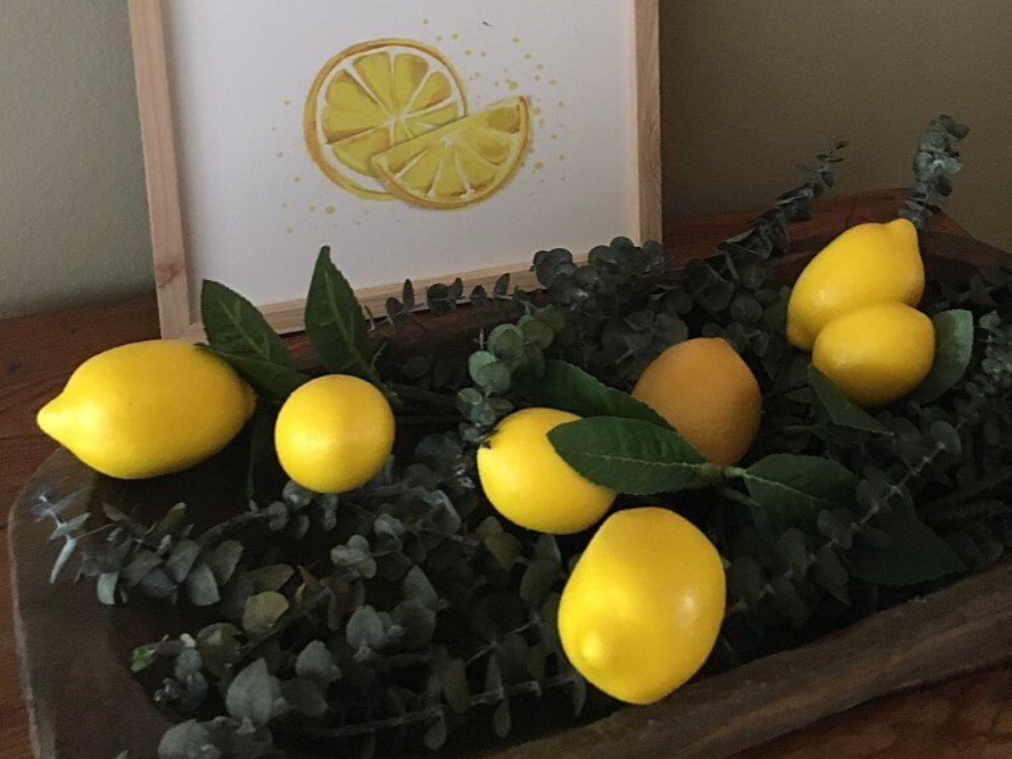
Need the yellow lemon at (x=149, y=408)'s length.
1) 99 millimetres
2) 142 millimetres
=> 1
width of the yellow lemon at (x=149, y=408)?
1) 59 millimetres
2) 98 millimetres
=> 1
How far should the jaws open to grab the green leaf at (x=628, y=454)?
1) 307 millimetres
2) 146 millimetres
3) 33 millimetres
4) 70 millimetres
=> 3
